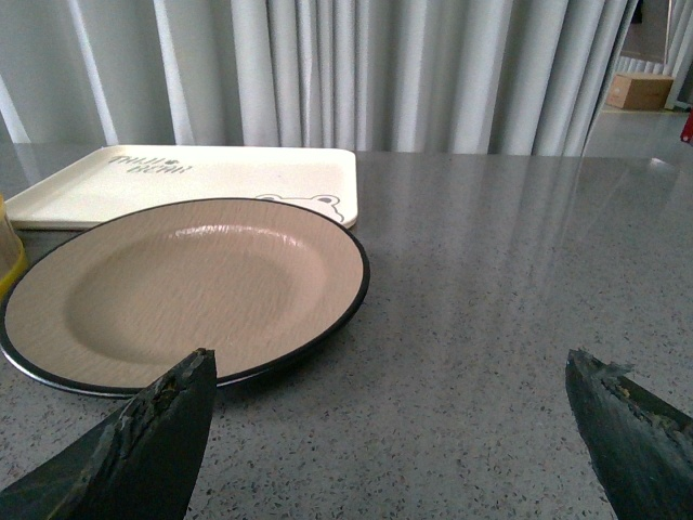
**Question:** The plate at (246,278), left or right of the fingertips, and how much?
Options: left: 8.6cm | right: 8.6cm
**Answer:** left: 8.6cm

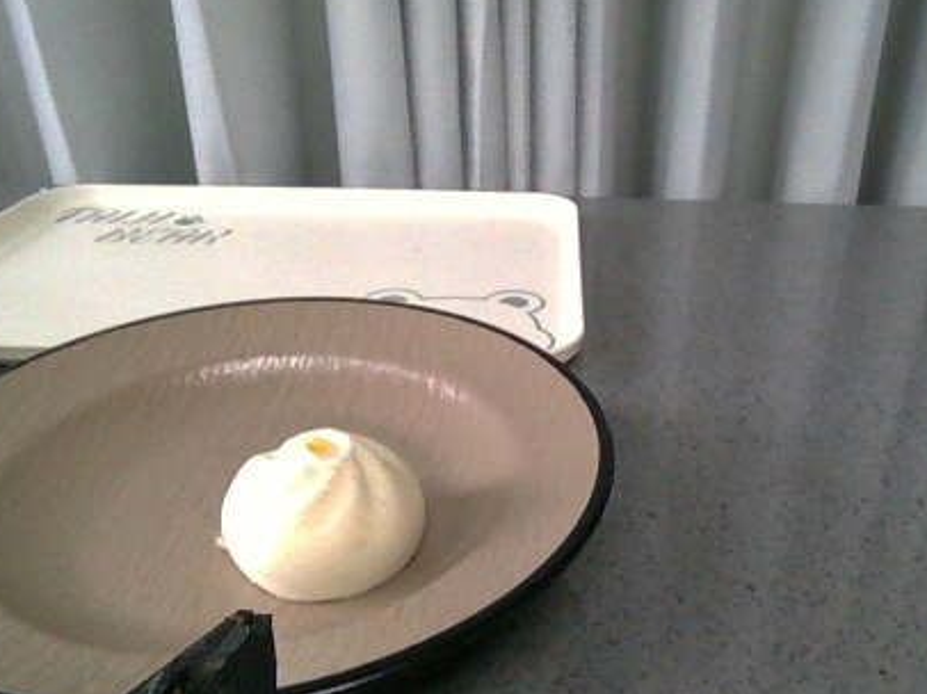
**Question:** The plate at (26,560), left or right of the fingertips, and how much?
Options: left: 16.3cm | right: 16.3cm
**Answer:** left: 16.3cm

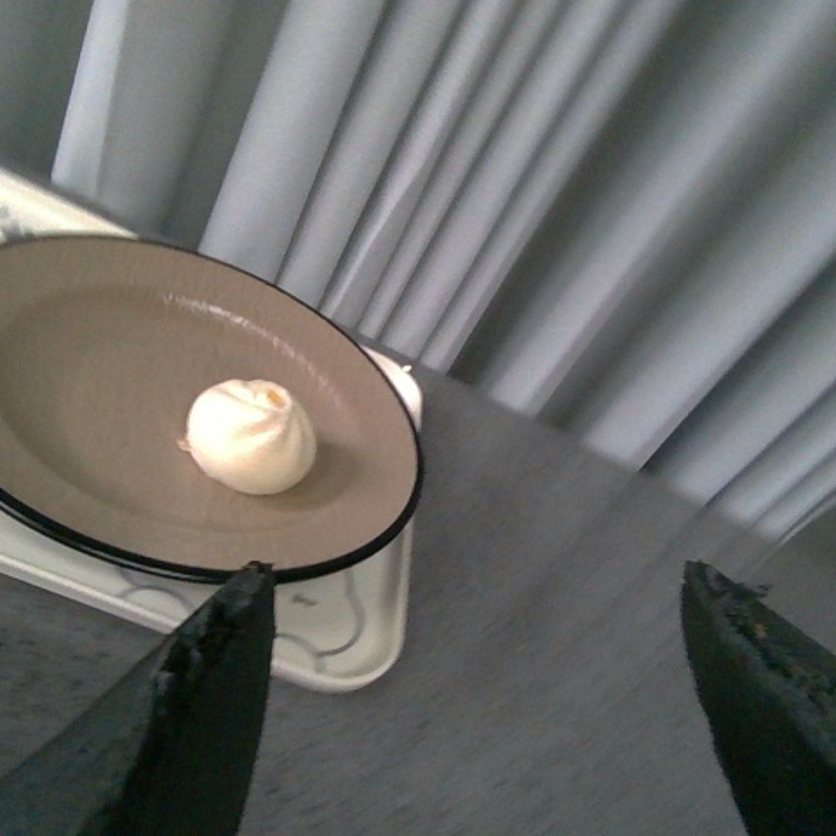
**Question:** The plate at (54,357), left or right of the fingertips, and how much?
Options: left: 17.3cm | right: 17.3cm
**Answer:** left: 17.3cm

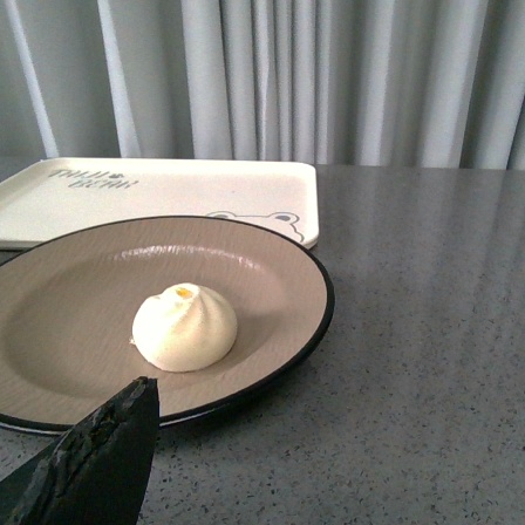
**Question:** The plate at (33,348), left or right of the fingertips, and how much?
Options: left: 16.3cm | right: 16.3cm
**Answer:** left: 16.3cm

